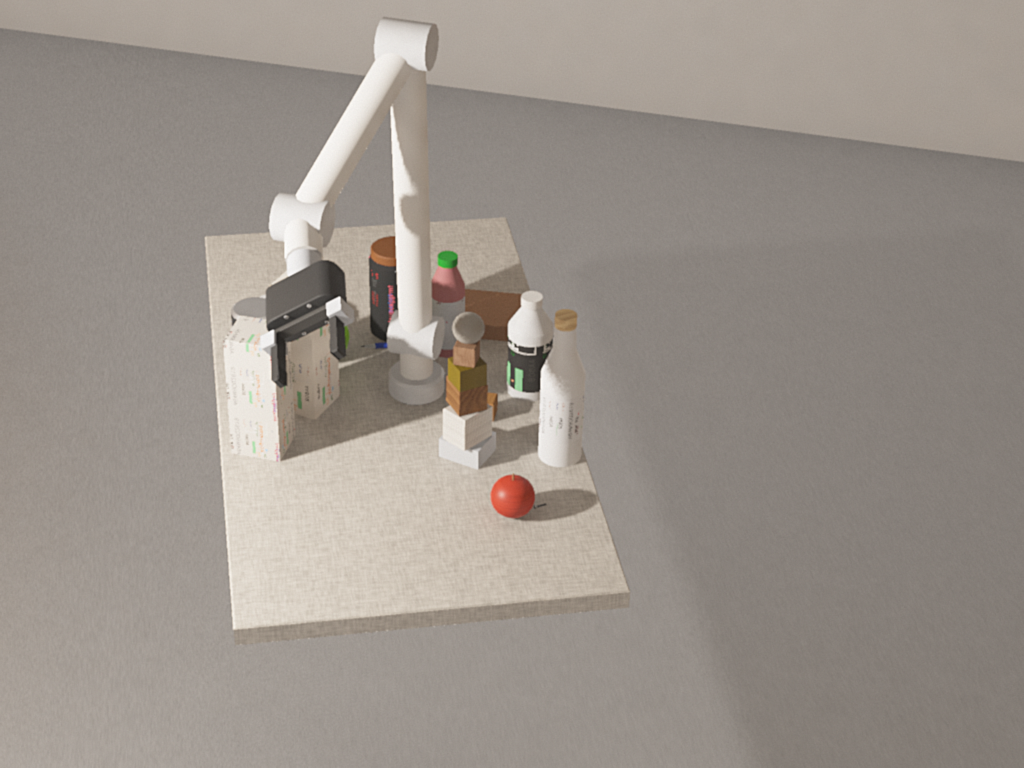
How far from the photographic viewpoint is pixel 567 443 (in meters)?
2.650

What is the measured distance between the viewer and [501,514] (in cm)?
256.0

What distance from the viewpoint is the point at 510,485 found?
2546 mm

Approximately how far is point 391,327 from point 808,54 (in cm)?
242.9

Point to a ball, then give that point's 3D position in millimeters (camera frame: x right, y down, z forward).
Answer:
(468,327), at (-58, -75, 2552)

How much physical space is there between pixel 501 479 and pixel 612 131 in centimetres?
254.0

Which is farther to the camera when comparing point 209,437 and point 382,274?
point 209,437

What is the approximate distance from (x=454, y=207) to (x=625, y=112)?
2.235 ft

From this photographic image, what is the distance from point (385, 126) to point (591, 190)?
61.0cm

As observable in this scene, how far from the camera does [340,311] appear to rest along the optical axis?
2.320 m

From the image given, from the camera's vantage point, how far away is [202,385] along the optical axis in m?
3.980

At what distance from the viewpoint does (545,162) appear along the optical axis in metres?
4.816

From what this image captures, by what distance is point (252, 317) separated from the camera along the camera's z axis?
2.744m

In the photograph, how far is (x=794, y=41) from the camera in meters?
4.847

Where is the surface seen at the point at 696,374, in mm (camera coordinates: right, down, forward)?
(388, -20, 4053)

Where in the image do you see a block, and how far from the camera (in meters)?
[467,427], 2.625 meters

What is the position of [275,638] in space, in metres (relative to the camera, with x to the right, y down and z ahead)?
(-0.295, 0.318, 2.405)

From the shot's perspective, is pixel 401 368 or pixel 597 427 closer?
pixel 401 368

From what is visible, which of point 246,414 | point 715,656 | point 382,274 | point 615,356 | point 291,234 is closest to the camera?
point 291,234
